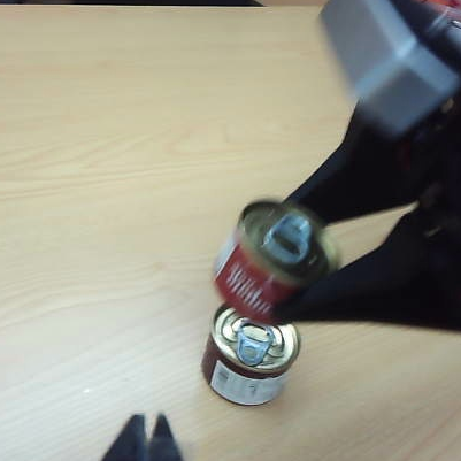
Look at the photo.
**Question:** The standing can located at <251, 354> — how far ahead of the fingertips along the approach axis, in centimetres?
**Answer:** 16.5 centimetres.

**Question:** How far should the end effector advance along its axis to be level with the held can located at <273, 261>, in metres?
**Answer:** 0.155 metres.

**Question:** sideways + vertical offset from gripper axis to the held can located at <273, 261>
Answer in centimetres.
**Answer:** Right 4.4 centimetres; down 6.2 centimetres.

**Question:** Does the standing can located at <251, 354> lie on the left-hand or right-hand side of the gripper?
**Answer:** Right.

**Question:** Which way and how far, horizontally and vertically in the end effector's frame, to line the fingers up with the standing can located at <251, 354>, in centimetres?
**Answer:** Right 3.8 centimetres; down 13.3 centimetres.

